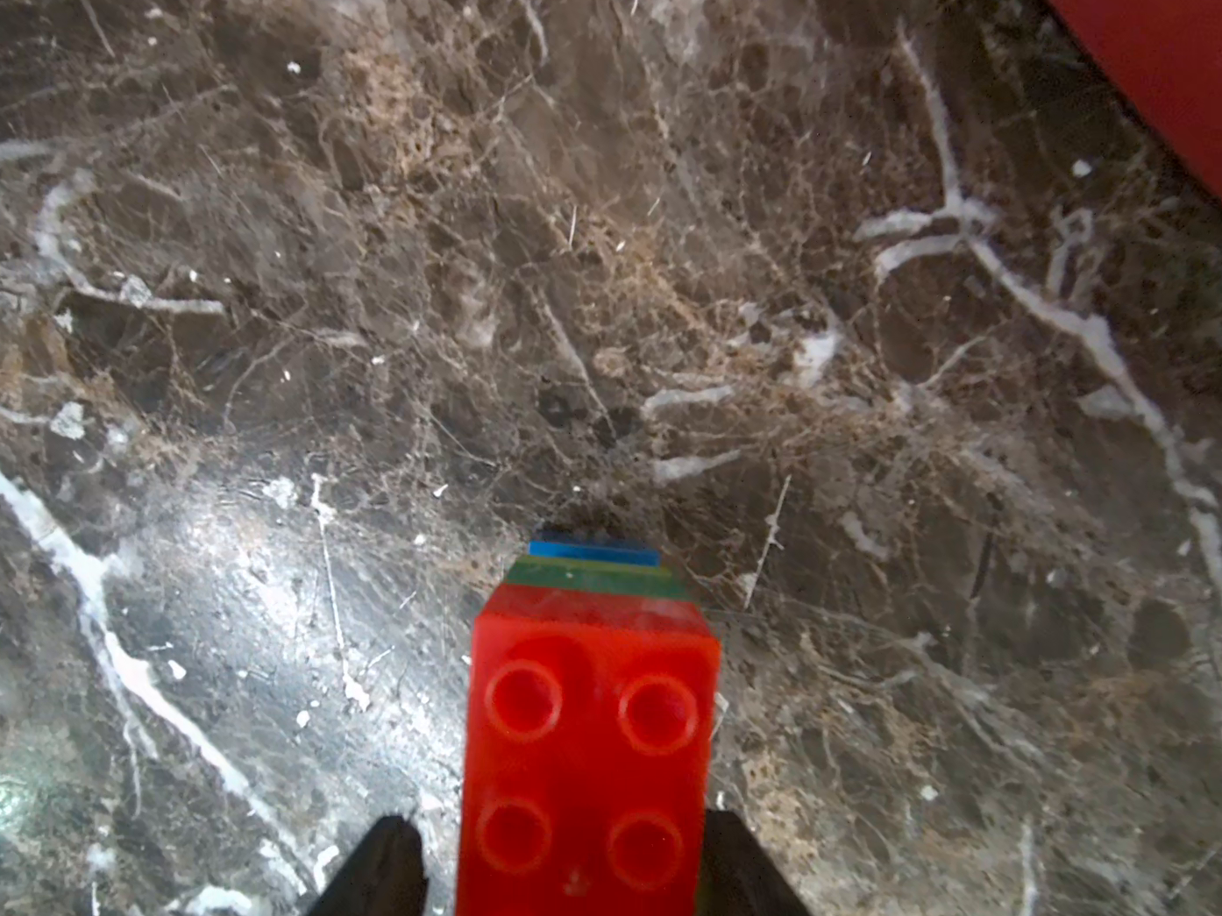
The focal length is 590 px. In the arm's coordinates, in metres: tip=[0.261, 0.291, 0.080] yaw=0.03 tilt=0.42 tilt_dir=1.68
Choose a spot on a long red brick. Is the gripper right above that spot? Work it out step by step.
Long red brick: at (583, 895)
Spot straight below the gripper: (560, 844)
Gap right in the picture ≈ 0.004 m
Gap up in the picture ≈ 0.007 m, after correcting for the viewing angle (in raw pixels, the point is below the landing spot)
Picture right, in the arm's axes = (cos(yaw), sin(yaw)) = (cos(0.03), sin(0.03)) = (1.000, 0.030)
Picture up, in the arm's axes = (-sin(yaw), cos(yaw)) = (-0.030, 1.000)
Move = gap right × picture right + gap up × picture up = 0.004 × (1.000, 0.030) + 0.007 × (-0.030, 1.000) = (0.004, 0.007) m
Target = tip + move = (0.261, 0.291) + (0.004, 0.007) = (0.265, 0.298) m
Length of the move = √(0.004² + 0.007²) = 0.008 m
Lined up (within 0.02 m)? 0.008 < 0.02, so yes
